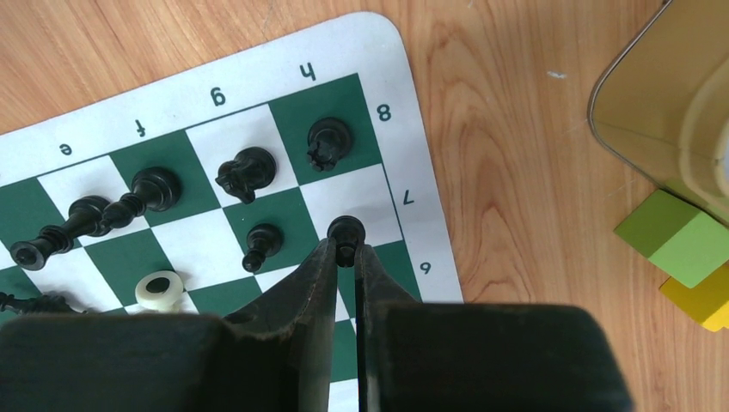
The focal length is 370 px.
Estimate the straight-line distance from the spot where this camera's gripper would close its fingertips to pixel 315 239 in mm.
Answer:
24

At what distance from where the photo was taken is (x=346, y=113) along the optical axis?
0.146m

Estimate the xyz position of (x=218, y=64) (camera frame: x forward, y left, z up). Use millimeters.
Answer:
(140, 54, 53)

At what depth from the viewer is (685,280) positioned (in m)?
0.144

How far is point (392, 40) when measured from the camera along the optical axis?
135mm

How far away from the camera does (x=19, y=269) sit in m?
0.180

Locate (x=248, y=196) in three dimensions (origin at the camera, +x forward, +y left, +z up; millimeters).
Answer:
(137, 42, 3)

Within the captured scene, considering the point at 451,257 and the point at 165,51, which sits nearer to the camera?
the point at 165,51

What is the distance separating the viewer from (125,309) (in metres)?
0.188

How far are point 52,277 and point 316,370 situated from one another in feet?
0.589

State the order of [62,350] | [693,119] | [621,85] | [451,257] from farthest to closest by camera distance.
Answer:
[451,257] → [621,85] → [693,119] → [62,350]

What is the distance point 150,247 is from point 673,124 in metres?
0.204

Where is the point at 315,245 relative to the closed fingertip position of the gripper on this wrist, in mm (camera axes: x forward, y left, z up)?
(20, 15, -1)

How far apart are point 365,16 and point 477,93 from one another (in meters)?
0.051

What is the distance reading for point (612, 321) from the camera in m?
0.183

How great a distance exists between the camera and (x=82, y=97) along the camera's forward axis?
0.486ft

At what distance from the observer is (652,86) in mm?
113

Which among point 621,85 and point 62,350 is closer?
point 62,350

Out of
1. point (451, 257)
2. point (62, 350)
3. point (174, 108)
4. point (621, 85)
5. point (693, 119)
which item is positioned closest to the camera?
point (62, 350)

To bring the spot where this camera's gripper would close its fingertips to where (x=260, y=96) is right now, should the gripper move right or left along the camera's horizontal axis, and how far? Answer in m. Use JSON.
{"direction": "left", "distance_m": 0.034}

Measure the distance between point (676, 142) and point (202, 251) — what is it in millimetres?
182

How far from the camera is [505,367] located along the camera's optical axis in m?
0.030

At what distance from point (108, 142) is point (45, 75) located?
0.108 feet

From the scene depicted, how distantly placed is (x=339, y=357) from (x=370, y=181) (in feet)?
0.326

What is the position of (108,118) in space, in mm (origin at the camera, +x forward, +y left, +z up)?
(150, 103, 35)

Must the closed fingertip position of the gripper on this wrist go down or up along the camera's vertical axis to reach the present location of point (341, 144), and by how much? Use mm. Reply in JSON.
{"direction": "up", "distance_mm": 41}

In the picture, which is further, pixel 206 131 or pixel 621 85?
pixel 206 131
